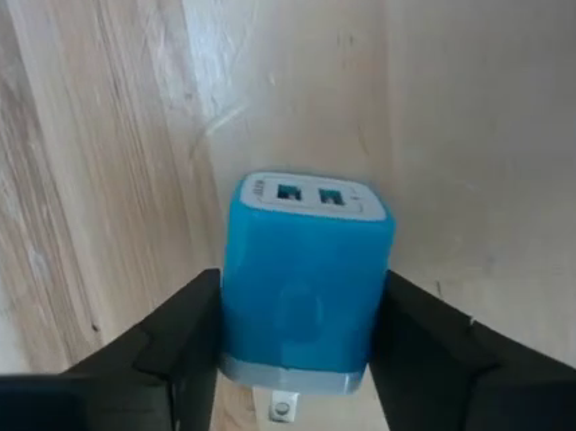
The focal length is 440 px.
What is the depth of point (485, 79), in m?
0.10
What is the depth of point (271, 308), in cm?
8.4
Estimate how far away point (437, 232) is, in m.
0.11
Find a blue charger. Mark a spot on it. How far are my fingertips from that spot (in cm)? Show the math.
Where the fingertips would meet: pixel (294, 287), depth: about 11.0 cm
Blue charger: pixel (305, 281), depth: about 8.2 cm
Ahead = object depth - fingertip depth = 8.2 - 11.0 = -2.8 cm
Right of the fingertips: about 0.0 cm
Down from the fingertips: about -0.6 cm
Straight-line distance = sqrt(ahead^2 + right^2 + down^2) = sqrt((-2.8)^2 + 0.0^2 + (-0.6)^2) = 2.9 cm
